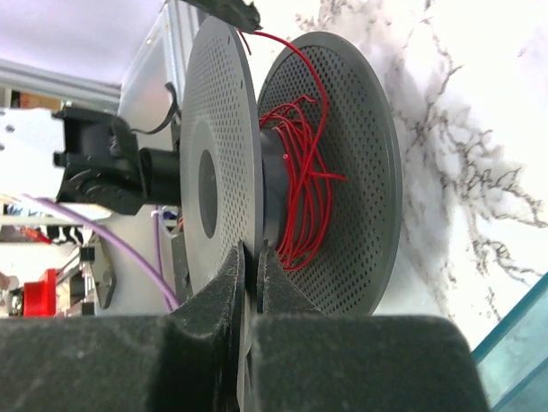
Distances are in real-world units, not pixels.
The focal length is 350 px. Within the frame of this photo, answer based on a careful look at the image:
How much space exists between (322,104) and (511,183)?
106 mm

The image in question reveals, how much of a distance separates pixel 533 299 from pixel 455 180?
6.9 cm

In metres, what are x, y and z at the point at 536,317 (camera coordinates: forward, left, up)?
(0.165, -0.124, -0.053)

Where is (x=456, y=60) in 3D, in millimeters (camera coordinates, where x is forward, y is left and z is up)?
(198, -103, 82)

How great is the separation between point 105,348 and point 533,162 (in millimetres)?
198

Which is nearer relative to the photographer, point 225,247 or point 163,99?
point 225,247

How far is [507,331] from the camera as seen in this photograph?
0.17m

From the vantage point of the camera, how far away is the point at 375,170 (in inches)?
6.90

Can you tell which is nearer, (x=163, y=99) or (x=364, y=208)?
(x=364, y=208)

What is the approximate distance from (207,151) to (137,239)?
407 mm

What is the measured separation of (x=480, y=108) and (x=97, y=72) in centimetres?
63.4

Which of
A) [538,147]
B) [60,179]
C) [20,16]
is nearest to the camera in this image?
[538,147]

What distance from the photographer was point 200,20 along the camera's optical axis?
1.462 feet

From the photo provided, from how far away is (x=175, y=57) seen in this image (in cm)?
48.5

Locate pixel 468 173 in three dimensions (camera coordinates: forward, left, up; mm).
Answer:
(190, -105, 18)

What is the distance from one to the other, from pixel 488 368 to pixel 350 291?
3.07 inches

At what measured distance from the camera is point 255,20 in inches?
4.78

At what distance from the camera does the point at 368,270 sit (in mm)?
181

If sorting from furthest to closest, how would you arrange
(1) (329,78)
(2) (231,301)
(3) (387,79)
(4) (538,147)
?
1. (3) (387,79)
2. (1) (329,78)
3. (4) (538,147)
4. (2) (231,301)

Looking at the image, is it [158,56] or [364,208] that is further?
[158,56]

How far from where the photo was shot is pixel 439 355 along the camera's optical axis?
0.103 ft

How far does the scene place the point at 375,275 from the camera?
0.581ft

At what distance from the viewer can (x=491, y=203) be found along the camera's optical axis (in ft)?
0.59
